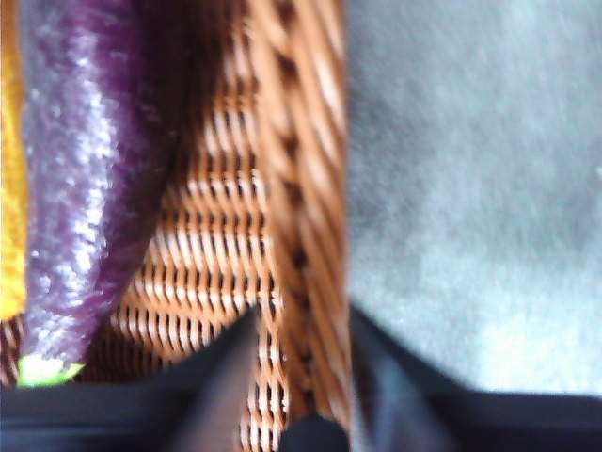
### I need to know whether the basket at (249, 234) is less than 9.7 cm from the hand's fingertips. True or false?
true

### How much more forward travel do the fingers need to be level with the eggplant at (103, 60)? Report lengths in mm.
13 mm

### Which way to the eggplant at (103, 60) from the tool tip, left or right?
left

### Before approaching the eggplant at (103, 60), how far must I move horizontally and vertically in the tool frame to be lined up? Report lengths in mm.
53 mm to the left, then 72 mm up

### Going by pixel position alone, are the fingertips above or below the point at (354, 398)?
above

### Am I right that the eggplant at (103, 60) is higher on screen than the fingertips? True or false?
true

